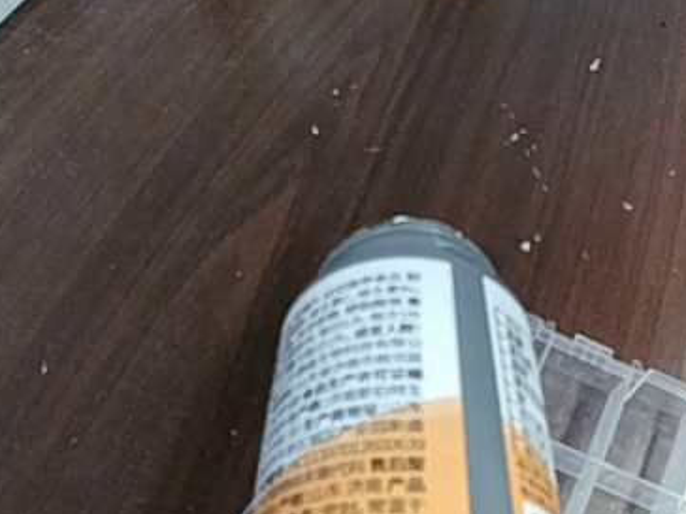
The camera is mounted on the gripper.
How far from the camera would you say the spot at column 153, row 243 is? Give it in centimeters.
21.7 cm
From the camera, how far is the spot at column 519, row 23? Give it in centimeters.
26.9 cm
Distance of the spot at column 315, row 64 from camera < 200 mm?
No
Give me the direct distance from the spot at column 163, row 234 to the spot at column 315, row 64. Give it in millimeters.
98 mm
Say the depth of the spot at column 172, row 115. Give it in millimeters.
249 mm
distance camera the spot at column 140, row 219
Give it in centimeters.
22.3 cm
